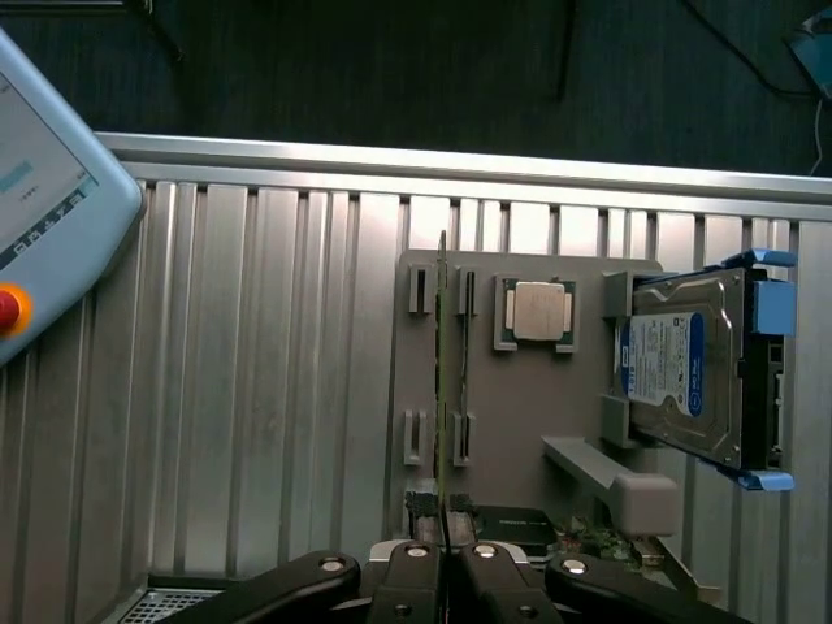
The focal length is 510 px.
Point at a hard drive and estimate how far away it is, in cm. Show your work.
Position in the image: (697, 345)
Edge pixels: (693, 452), (710, 269)
Size in the image = sqrt((710 - 693)^2 + (452 - 269)^2) = 184 px
True size: about 10.3 cm
Depth = focal length * true size / size in the image = 510 * 10.3 / 184 = 28.5 cm
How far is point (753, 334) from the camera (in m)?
0.251
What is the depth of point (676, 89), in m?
1.322
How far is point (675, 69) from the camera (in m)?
1.326
